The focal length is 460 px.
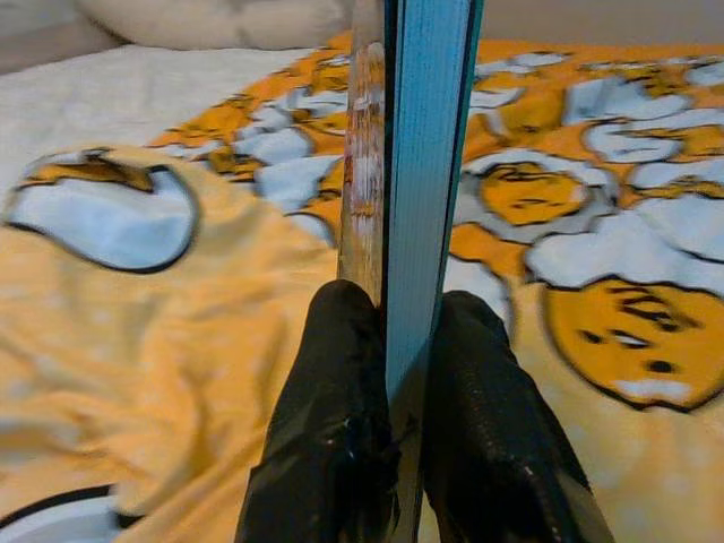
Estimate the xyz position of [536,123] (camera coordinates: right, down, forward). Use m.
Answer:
(0.230, -0.189, 0.603)

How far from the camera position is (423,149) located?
0.067 metres

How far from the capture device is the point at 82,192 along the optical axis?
0.341 m

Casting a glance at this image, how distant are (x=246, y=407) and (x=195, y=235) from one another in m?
0.158

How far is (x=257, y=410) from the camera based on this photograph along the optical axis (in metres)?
0.248

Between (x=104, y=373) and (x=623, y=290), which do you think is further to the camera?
(x=623, y=290)

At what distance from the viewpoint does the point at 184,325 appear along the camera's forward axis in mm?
295

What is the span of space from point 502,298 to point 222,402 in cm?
20.0

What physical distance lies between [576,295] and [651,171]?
0.804 feet

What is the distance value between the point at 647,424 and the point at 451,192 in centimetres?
24.1

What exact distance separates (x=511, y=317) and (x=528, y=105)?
40.6 cm

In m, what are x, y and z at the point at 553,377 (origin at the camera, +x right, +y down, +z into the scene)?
(0.114, 0.064, 0.272)

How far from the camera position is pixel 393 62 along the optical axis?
0.207ft

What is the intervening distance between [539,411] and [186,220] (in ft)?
1.106

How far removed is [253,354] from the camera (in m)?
0.277

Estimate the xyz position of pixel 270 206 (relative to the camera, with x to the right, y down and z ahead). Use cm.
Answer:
(-7.5, -5.1, 38.4)

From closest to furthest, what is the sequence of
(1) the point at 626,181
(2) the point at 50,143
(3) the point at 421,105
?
(3) the point at 421,105, (1) the point at 626,181, (2) the point at 50,143

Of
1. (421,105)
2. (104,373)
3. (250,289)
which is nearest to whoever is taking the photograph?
(421,105)

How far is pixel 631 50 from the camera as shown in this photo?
906 millimetres

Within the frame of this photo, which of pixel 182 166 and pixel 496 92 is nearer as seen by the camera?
pixel 182 166

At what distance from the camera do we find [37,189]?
0.337 m

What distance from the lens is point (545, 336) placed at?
0.298m

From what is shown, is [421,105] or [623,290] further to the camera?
[623,290]
